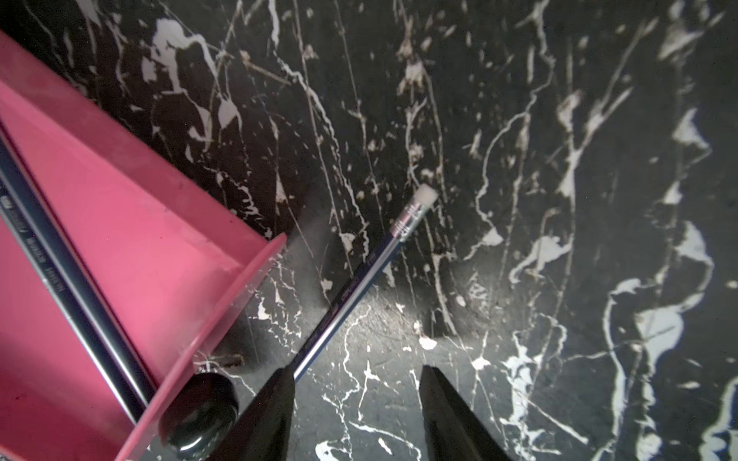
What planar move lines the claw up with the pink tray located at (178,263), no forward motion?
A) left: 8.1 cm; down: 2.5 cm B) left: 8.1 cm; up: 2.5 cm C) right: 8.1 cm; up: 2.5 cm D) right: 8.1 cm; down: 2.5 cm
B)
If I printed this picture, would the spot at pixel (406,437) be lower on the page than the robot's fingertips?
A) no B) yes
B)
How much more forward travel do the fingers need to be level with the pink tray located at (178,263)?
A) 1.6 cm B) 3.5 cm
B)
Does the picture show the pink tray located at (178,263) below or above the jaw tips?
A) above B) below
A)
